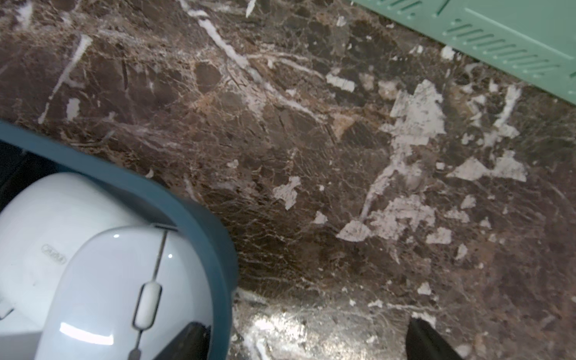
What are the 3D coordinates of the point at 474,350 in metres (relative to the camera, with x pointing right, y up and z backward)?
(0.111, -0.094, -0.143)

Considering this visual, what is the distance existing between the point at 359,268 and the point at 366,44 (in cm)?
12.7

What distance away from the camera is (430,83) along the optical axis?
15.5 cm

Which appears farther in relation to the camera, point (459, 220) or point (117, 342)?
point (459, 220)

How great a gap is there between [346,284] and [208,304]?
0.281ft

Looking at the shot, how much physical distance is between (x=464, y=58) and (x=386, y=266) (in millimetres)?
128

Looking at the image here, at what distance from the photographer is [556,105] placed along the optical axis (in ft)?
0.493

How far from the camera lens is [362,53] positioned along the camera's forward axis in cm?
15.9

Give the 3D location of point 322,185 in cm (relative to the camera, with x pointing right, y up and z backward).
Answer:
(2.1, -0.3, -15.4)

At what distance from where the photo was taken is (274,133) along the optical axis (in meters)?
0.157

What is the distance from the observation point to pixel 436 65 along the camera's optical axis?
15.6cm

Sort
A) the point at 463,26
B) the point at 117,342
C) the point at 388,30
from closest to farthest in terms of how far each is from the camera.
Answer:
the point at 117,342, the point at 463,26, the point at 388,30

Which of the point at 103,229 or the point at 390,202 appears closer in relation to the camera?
the point at 103,229

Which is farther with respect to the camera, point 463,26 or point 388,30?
point 388,30

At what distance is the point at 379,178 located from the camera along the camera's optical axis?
0.153m

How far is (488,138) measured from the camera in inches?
5.95

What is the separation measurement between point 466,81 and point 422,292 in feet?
0.402

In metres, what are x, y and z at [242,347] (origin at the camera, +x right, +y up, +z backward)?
(-0.026, -0.092, -0.151)

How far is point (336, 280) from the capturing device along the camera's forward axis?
5.94 inches

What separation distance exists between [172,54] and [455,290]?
0.704 ft

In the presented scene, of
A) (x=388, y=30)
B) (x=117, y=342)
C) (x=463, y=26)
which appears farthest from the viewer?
(x=388, y=30)

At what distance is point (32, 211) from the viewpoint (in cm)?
11.6

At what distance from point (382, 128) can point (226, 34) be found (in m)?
0.109
